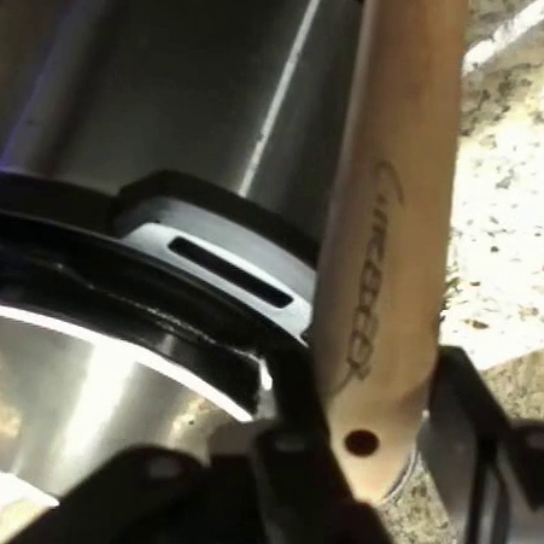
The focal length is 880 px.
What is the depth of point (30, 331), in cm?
40.9
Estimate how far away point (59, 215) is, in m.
0.265
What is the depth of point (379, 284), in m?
0.146
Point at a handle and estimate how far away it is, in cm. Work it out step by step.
Location: (386, 228)
Endpoints: (336, 186), (450, 198)
Span in the image = sqrt((450 - 336)^2 + (198 - 186)^2) = 115 px
Physical span: about 1.9 cm
Distance = focal length * physical span / span in the image = 880 * 1.9 / 115 = 14.5 cm
